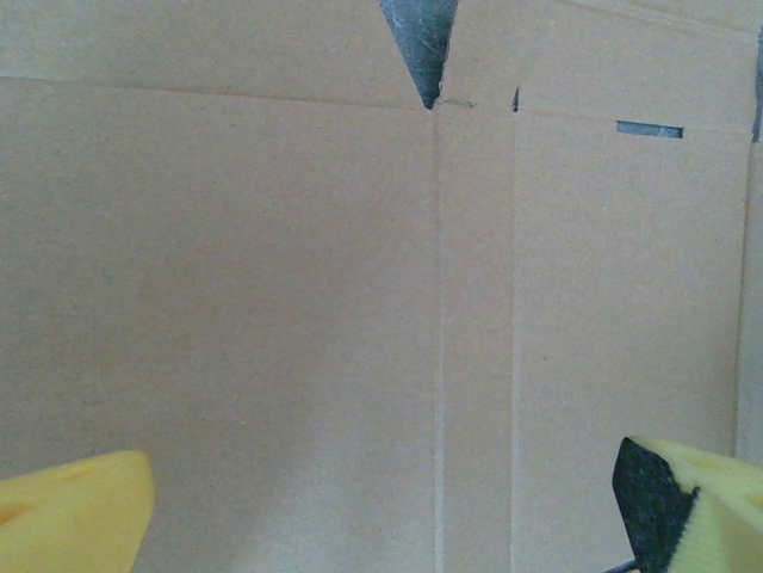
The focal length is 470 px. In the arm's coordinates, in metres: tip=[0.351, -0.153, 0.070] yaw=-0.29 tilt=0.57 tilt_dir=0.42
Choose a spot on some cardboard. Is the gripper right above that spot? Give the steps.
Cardboard: pixel (299, 299)
Where the gripper would land: (301, 385)
Offset right in the image ≈ 0.000 m
Offset up in the image ≈ 0.027 m
Image right, in the arm's axes = (cos(yaw), sin(yaw)) = (cos(-0.29), sin(-0.29)) = (0.958, -0.286)
Image up, in the arm's axes = (-sin(yaw), cos(yaw)) = (0.286, 0.958)
Move = offset right * image right + offset up * image up = 0.000 * (0.958, -0.286) + 0.027 * (0.286, 0.958) = (0.008, 0.026) m
Goal = tip + move = (0.351, -0.153) + (0.008, 0.026) = (0.359, -0.127) m
Length of the move = sqrt(0.008^2 + 0.026^2) = 0.027 m
Lined up (within 0.02 m)? 0.027 >= 0.02, so no
